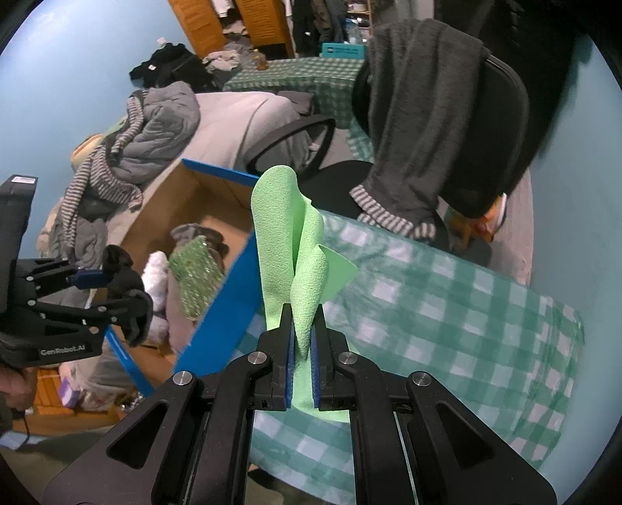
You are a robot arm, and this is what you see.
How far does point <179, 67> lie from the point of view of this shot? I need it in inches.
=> It's 49.3 in away.
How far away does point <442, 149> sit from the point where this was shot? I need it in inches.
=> It's about 16.4 in away.
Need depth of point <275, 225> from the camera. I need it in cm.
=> Roughly 13.1 cm from the viewpoint.
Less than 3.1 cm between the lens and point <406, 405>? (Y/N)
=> N
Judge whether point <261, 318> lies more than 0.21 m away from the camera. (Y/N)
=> Y
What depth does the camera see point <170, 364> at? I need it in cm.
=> The camera is 31.6 cm from point <170, 364>.
